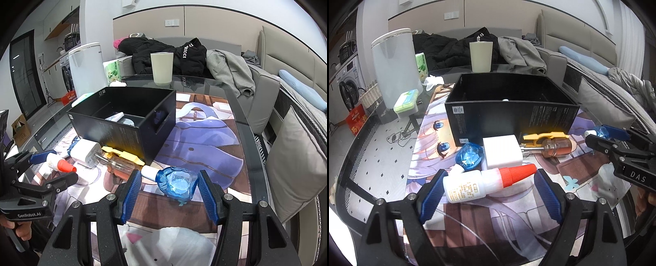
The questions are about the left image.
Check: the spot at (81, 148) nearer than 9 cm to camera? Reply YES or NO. NO
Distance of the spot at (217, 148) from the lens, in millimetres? It's roughly 199 mm from the lens.
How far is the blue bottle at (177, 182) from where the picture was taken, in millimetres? Close to 104 mm.
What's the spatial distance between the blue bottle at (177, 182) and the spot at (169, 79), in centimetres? Straight line: 42.4 cm.
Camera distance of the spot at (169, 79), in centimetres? It's roughly 43.1 cm from the lens.
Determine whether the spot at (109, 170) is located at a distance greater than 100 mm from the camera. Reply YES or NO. YES
